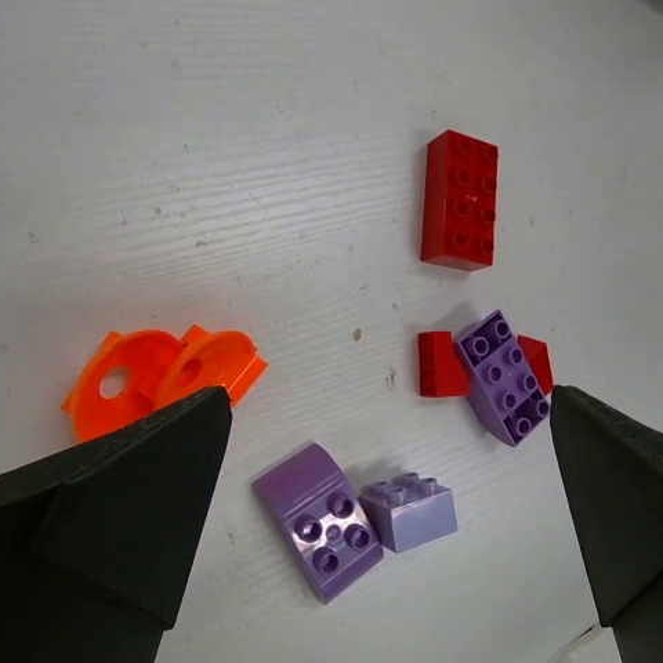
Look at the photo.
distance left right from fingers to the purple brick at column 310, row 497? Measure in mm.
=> 34 to the left
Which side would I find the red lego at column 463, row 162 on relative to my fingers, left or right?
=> right
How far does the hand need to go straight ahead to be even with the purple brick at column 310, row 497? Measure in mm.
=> 7
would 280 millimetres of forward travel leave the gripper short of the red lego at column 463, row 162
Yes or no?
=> No.
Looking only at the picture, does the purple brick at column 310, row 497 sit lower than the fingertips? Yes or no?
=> Yes.
